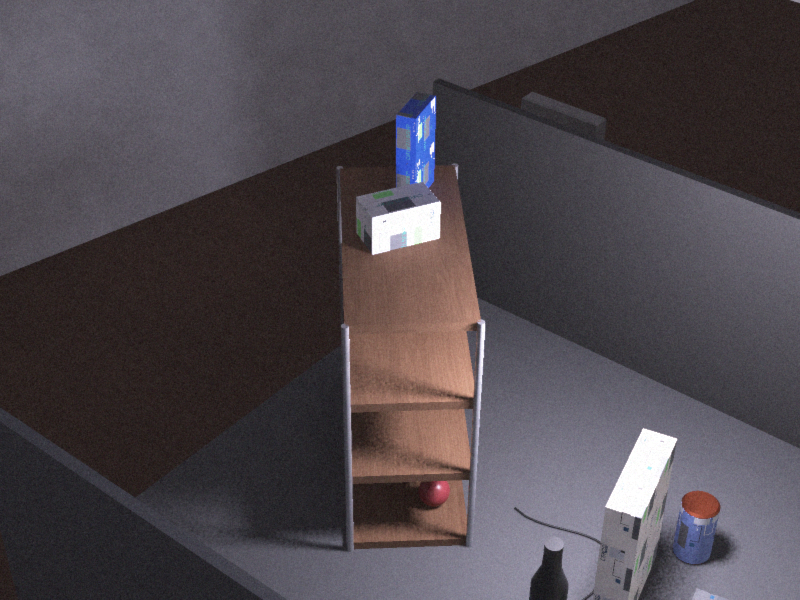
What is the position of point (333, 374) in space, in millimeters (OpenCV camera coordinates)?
(-137, 153, 2706)

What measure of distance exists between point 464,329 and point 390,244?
227 millimetres

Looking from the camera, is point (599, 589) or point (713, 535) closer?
point (599, 589)

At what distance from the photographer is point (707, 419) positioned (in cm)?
260.3

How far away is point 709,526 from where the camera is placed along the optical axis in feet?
7.36

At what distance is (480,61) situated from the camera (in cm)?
557.4

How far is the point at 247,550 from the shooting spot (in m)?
2.32

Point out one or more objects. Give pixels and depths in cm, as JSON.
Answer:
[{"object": "bottle", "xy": [550, 574], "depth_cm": 204.9}]

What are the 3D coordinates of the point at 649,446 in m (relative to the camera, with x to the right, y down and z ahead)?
(0.403, 0.237, 2.128)

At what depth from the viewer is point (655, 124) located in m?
5.38

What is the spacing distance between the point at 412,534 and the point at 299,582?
0.22 metres

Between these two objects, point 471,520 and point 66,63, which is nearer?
point 471,520

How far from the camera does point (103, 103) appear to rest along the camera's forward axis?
4.45m

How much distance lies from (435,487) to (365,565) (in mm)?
186

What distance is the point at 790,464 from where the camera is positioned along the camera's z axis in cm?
250.3

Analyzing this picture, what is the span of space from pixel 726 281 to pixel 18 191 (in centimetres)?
272.5

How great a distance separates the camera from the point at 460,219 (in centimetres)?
226.2

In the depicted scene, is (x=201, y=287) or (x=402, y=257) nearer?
(x=402, y=257)
